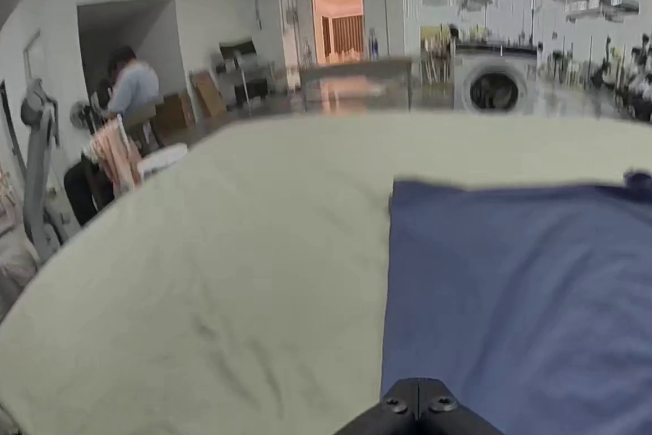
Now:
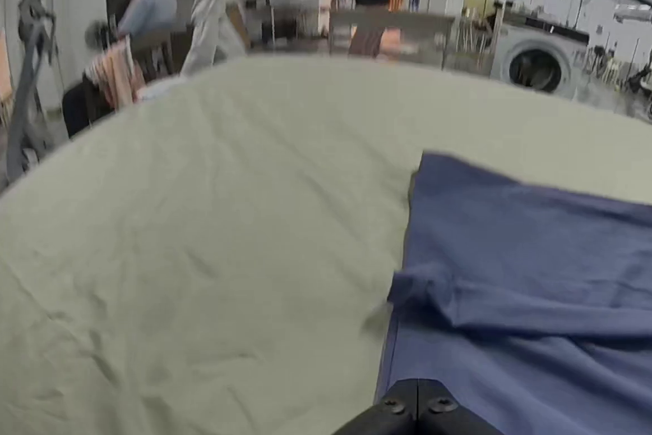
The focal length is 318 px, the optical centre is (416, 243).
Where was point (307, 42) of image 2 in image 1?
[280, 99]
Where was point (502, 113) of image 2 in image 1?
[452, 141]
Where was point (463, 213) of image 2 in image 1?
[419, 213]
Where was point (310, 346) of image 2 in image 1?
[337, 291]
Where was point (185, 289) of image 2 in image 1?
[256, 279]
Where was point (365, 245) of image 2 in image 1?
[361, 240]
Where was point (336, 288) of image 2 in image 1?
[347, 263]
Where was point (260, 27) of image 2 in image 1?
[234, 90]
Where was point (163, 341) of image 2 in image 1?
[249, 305]
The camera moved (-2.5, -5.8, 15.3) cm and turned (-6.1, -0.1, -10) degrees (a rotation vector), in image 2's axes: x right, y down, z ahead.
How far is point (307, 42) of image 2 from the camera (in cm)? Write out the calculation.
In image 1: (280, 99)
Lens distortion: too large to triangulate
Depth by eye ≈ 476.7 cm
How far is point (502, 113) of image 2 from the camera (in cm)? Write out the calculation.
In image 1: (452, 141)
Lens distortion: too large to triangulate
Depth by eye ≈ 54.2 cm
